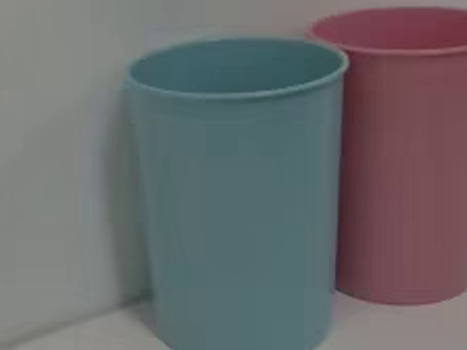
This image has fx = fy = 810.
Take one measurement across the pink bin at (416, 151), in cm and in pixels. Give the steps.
True size ≈ 27.1 cm
Opposite edges: (410, 7), (410, 305)
Apparent size = 305 - 7 = 298 px
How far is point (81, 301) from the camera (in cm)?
70.2
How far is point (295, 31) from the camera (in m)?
0.718
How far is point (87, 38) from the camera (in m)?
0.626
